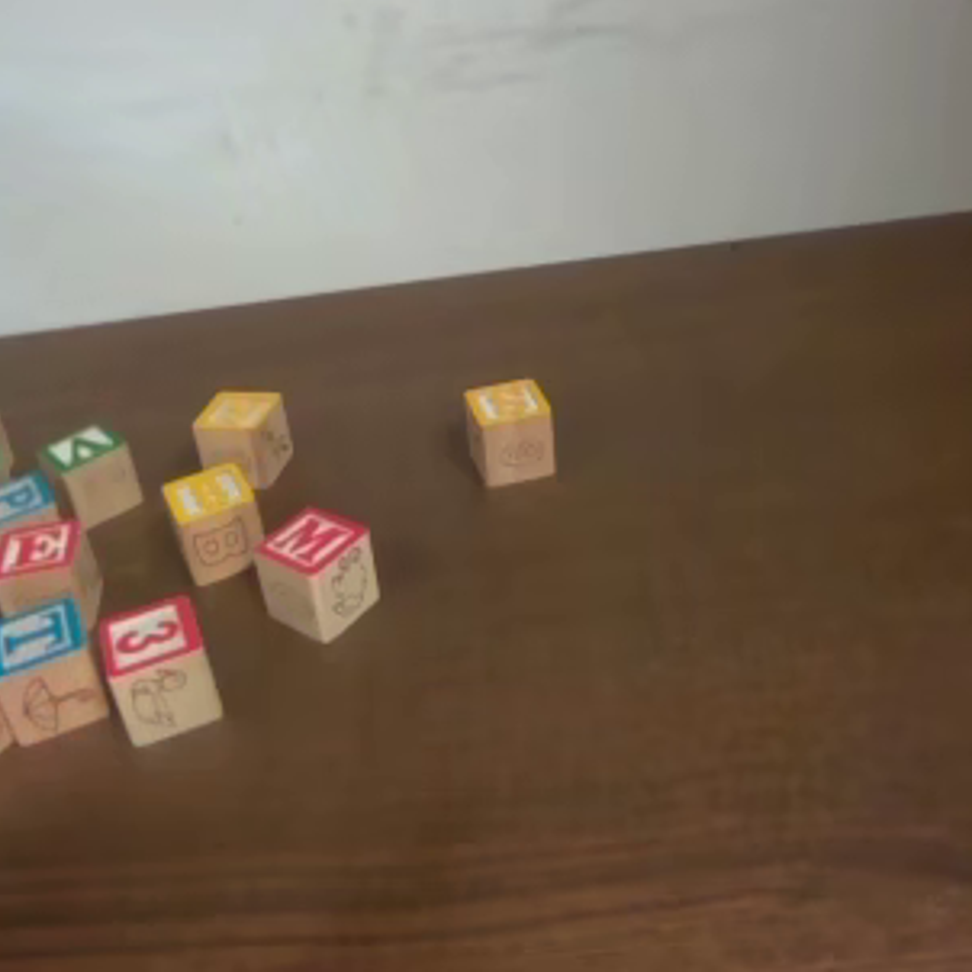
**Question:** the block at x=152, y=651, width
**Answer:** 2.9 centimeters.

**Question:** Give me the depth of the cube at x=46, y=677.
**Answer:** 32.8 centimeters.

